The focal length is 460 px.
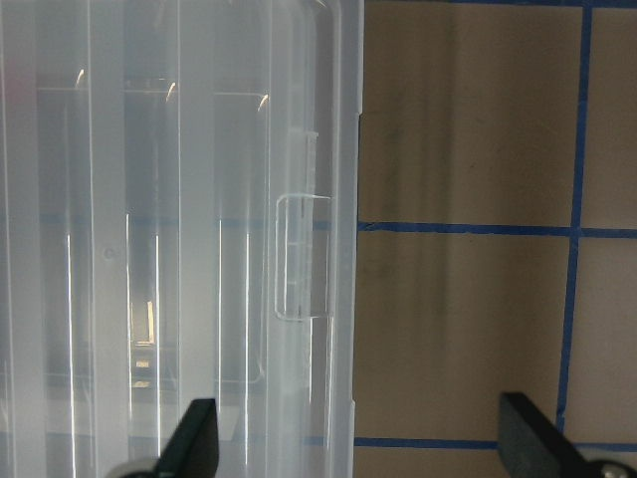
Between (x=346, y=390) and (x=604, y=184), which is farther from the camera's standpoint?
(x=604, y=184)

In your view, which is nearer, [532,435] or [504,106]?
[532,435]

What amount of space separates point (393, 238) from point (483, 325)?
0.136 meters

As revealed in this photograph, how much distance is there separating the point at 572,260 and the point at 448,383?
0.619 feet

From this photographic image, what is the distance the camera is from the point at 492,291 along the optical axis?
0.499 m

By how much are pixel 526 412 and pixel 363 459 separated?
0.432 m

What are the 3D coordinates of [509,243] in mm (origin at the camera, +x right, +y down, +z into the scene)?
(201, 5, 495)

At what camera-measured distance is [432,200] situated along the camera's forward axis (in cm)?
49.1

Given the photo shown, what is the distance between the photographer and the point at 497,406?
509 mm

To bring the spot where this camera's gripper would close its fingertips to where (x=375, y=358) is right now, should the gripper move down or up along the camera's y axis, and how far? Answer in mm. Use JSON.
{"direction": "down", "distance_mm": 73}

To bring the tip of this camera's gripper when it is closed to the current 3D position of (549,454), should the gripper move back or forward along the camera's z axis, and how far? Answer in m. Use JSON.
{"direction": "back", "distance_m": 0.049}

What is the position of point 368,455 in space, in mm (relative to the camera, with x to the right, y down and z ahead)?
(53, 241, 514)

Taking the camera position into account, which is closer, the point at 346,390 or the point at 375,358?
the point at 346,390

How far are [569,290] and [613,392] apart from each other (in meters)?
0.127

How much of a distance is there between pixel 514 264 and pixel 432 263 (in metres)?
0.087

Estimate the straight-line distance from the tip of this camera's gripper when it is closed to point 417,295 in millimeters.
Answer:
352

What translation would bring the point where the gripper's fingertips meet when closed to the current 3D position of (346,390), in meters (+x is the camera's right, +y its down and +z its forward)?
(0.007, 0.053, 0.177)

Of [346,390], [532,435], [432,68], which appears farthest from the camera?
[432,68]

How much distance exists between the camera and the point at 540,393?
1.665 ft

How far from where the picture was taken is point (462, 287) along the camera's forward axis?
0.499m

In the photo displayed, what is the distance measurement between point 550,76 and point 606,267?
8.33 inches

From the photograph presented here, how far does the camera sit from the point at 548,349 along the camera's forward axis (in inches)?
19.82

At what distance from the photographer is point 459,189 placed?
1.609 feet

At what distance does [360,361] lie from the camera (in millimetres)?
506

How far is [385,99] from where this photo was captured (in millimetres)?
483

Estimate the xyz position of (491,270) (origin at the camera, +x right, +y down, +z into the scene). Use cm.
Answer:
(18.3, 3.4, 49.7)

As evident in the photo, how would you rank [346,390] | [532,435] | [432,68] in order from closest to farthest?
[532,435]
[346,390]
[432,68]
